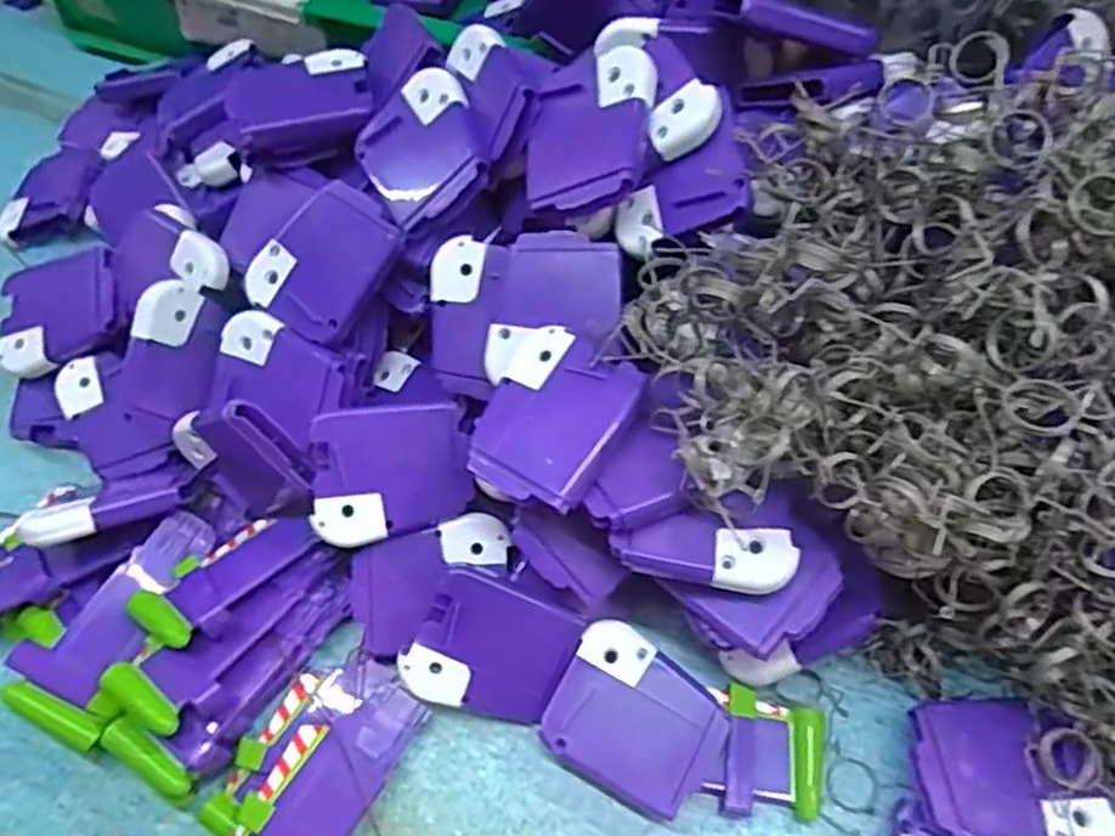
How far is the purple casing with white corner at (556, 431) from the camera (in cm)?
27.7
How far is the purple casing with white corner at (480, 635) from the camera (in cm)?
30.0
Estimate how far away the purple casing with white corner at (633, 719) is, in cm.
29.7
